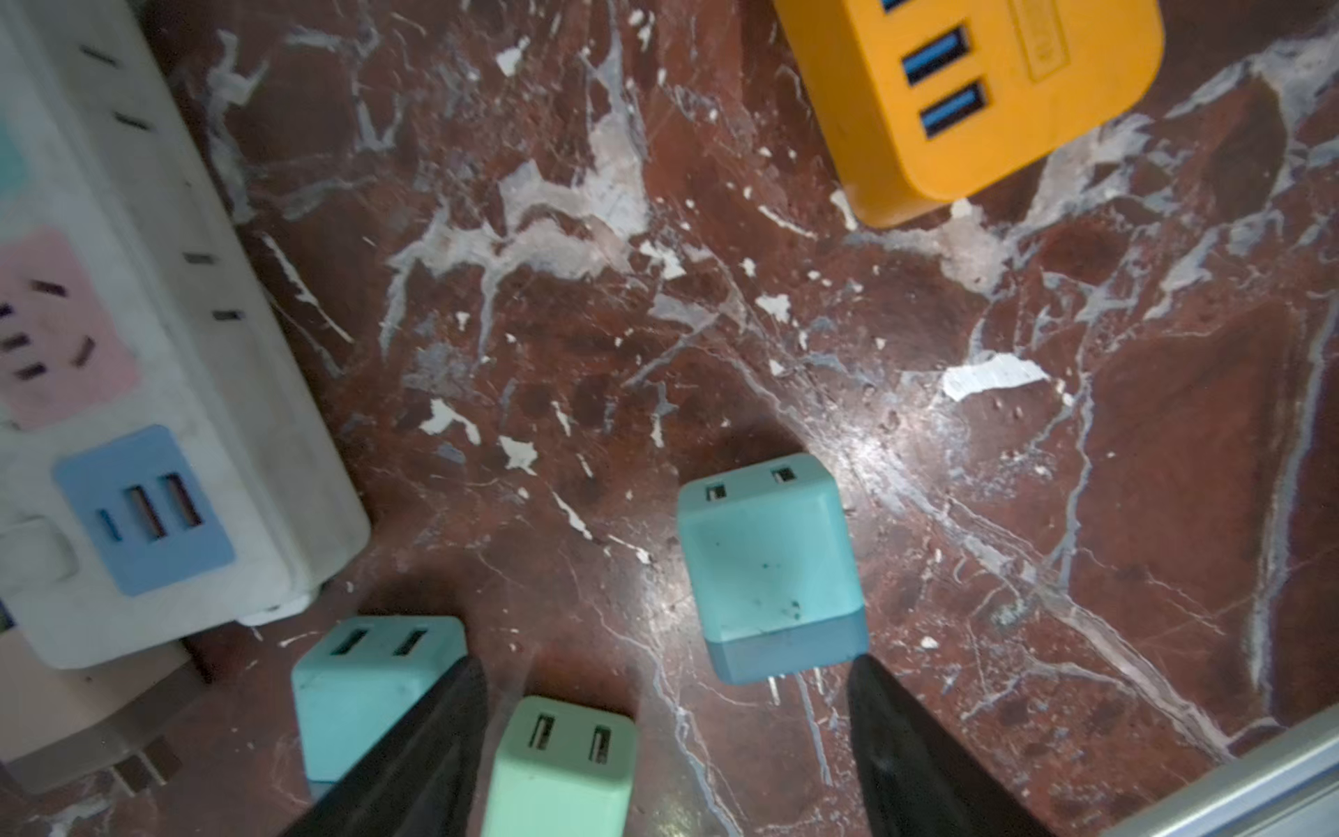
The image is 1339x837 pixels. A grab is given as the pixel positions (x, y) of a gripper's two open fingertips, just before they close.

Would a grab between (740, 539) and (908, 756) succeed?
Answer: No

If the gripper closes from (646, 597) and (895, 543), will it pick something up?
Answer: Yes

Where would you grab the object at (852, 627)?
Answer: [[656, 575], [875, 522]]

